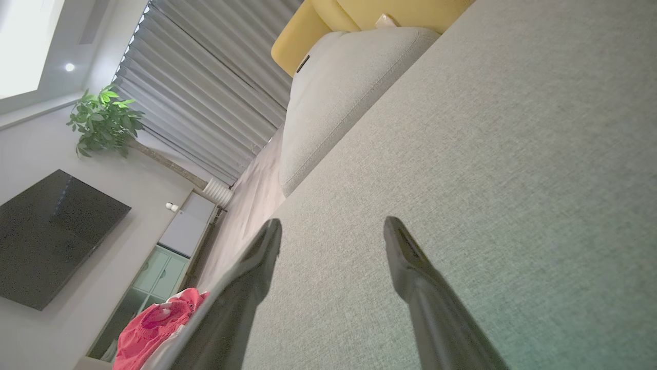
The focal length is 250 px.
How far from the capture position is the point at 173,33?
3067 millimetres

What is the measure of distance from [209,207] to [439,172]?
3.282m

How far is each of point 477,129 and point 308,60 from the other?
6.266 ft

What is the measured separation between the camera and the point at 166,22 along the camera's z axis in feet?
9.838

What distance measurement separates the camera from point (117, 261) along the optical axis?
89.10 inches

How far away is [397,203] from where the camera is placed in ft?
0.706

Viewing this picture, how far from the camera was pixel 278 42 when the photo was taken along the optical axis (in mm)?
2565

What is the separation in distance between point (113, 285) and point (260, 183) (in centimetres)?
155.5

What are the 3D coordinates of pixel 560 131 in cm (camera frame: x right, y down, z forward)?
(13.7, -4.4, 14.4)

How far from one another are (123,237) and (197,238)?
2.217 feet

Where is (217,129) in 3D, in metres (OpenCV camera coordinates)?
(-1.671, -1.142, 3.778)

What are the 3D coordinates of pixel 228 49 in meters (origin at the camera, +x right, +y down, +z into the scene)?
(-1.293, -2.025, 3.221)

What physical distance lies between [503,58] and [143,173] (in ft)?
12.632

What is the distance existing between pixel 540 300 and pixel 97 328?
2671 mm

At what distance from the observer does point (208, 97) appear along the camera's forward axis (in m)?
3.524

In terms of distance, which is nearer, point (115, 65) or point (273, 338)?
point (273, 338)

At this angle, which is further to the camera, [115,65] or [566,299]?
[115,65]

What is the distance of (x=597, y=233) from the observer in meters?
0.111

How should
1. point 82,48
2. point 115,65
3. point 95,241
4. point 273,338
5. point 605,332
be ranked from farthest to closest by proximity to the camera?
1. point 115,65
2. point 82,48
3. point 95,241
4. point 273,338
5. point 605,332

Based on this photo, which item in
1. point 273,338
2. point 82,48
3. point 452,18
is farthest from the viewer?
point 82,48

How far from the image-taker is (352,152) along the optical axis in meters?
0.343

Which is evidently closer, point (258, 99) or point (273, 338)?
point (273, 338)

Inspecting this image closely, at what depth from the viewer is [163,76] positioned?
3.331m
